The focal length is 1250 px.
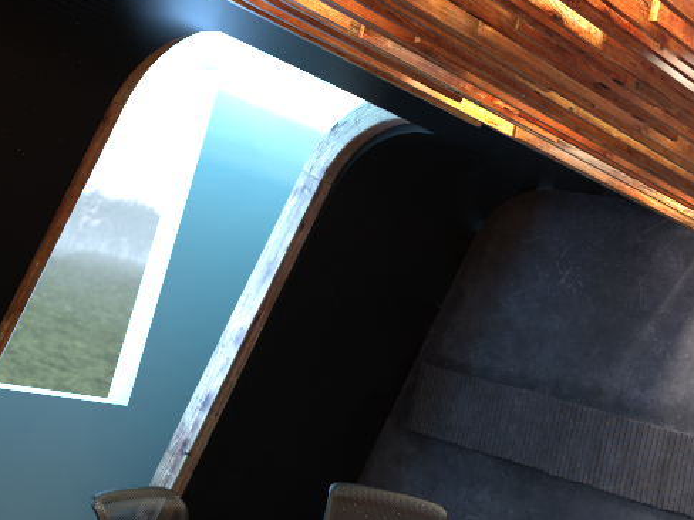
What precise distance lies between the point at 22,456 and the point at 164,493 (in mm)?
3620

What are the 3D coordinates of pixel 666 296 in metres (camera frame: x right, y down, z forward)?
(1.97, 0.22, 7.73)

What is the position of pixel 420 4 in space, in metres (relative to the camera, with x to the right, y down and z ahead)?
(0.24, -0.82, 3.98)

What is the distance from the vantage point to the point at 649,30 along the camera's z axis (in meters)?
3.60

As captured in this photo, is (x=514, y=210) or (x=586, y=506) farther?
(x=514, y=210)

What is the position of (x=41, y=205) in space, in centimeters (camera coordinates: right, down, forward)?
(-148, -28, 620)

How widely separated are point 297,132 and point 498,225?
159 cm

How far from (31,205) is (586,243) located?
12.0 feet

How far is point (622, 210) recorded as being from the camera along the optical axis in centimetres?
803

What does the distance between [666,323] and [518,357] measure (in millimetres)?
1061

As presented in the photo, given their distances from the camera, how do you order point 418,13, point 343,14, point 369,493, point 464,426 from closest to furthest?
1. point 418,13
2. point 343,14
3. point 369,493
4. point 464,426

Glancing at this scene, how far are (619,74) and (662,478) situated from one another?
13.0 ft

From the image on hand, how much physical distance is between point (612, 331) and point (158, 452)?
304cm

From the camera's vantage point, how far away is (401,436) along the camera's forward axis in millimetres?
8780

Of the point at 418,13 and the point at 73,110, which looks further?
the point at 73,110

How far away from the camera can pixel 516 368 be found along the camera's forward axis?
831 centimetres

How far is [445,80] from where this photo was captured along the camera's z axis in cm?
505

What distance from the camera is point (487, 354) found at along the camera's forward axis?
27.8 feet

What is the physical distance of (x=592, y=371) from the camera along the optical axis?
7964mm

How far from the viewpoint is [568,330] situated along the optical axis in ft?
26.6

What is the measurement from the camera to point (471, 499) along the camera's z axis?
27.4ft

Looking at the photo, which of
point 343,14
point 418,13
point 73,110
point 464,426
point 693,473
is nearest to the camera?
point 418,13

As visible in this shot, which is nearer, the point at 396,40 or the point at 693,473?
the point at 396,40
